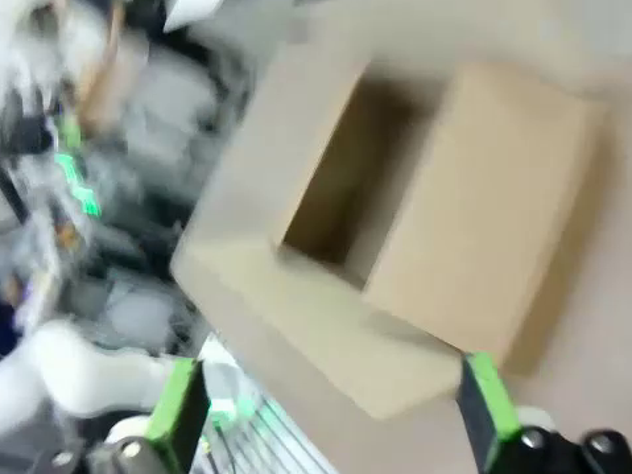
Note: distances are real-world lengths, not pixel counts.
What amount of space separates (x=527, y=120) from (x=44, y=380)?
0.796 meters

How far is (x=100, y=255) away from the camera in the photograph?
214.8 centimetres

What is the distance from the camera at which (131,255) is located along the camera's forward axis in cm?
231.4

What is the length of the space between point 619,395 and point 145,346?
2365 mm

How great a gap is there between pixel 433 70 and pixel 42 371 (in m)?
0.744

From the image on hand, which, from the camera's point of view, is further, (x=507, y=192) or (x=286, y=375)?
(x=286, y=375)

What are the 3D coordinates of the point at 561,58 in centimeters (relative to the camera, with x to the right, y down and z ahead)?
(20.7, -14.8, 34.3)

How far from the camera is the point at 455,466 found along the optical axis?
0.449 metres

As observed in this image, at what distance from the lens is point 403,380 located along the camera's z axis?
34.1 centimetres

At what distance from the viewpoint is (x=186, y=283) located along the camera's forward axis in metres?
0.939

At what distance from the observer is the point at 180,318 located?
2.419 meters

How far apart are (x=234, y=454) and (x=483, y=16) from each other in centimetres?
85.8

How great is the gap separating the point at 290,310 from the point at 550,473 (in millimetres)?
340

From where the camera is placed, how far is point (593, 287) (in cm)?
40.6

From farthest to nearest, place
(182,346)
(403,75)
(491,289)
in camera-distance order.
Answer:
(182,346) → (403,75) → (491,289)

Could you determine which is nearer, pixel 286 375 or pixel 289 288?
pixel 289 288

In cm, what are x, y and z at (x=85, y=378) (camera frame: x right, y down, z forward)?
(-36.6, 22.7, 67.5)

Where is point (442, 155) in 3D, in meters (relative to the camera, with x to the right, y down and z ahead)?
(0.106, -0.068, 0.384)

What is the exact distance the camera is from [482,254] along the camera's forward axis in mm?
364

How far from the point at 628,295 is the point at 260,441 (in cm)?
68.8

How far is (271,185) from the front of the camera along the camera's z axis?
2.744 ft

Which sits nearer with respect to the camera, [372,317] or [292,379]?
[372,317]

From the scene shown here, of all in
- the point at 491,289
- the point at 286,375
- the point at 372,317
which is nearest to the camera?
the point at 491,289
